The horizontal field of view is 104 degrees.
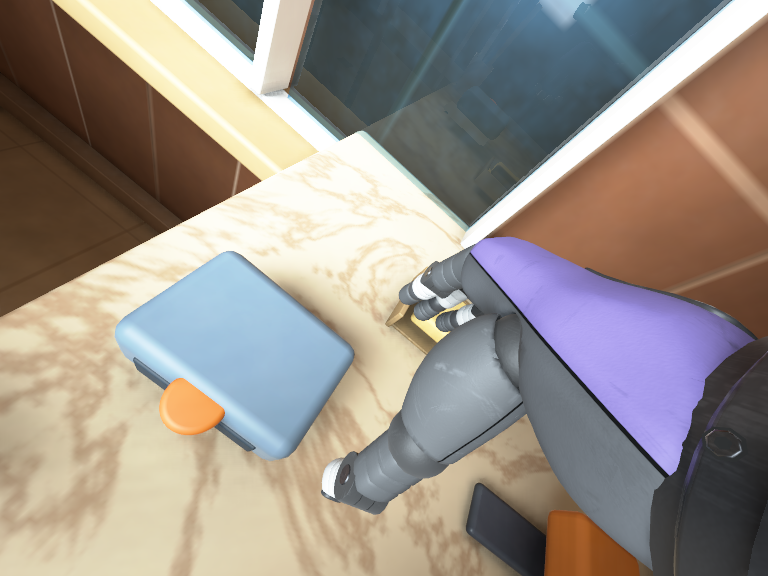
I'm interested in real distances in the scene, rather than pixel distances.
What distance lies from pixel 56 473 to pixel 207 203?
990 millimetres

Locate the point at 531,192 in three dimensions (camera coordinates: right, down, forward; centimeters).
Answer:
(21.6, -14.0, 44.0)

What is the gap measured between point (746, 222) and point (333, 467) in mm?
671

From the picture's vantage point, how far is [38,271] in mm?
930

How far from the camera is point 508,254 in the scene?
10.0 cm

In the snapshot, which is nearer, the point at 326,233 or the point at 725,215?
the point at 326,233

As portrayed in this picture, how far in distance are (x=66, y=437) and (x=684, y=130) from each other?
737 mm

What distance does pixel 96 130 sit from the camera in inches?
40.52

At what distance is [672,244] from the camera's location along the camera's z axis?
0.51 m

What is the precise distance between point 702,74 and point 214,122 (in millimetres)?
680

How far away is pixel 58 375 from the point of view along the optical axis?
210 millimetres

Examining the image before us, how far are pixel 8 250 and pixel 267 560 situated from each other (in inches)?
51.57

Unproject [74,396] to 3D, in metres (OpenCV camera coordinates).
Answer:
(-0.215, 0.075, 0.209)

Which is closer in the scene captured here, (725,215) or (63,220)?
(725,215)

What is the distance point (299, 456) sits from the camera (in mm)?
260

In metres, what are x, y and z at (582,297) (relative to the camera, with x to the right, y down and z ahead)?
(0.043, 0.002, 0.065)

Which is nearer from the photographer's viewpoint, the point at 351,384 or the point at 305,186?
the point at 351,384

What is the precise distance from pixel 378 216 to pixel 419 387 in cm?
40.2

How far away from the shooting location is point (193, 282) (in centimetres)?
21.2

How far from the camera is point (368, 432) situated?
30.0 cm

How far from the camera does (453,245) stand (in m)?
0.53

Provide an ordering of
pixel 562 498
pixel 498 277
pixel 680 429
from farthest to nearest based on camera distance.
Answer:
1. pixel 562 498
2. pixel 498 277
3. pixel 680 429

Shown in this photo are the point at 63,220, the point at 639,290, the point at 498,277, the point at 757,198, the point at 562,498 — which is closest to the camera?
the point at 639,290
